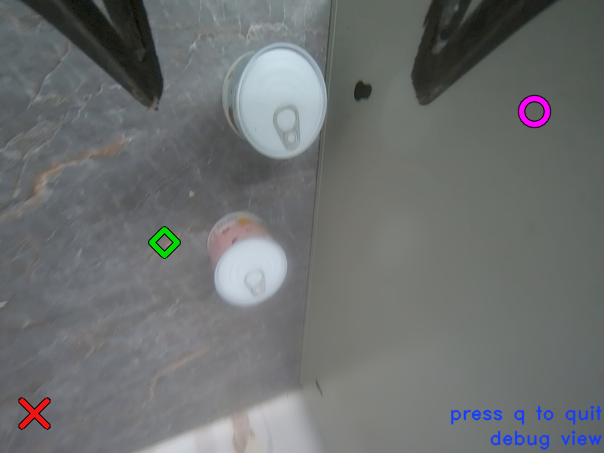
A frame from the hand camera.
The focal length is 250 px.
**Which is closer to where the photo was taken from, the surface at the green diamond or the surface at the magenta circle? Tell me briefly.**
Looks like the surface at the magenta circle.

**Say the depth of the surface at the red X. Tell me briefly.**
About 28 cm.

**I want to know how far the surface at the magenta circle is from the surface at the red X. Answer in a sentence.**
The distance is about 53 cm.

